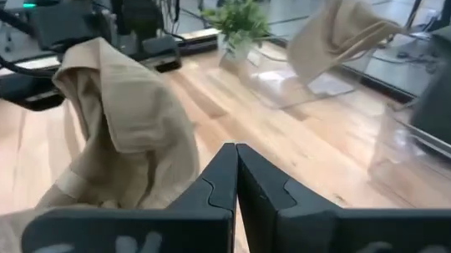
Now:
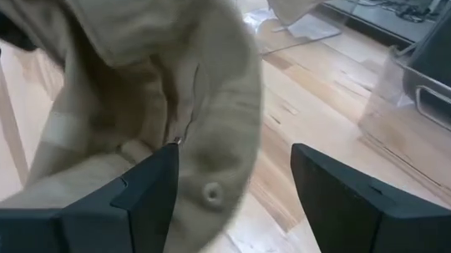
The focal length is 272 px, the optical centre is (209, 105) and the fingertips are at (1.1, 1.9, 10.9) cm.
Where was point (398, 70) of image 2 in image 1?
[396, 123]
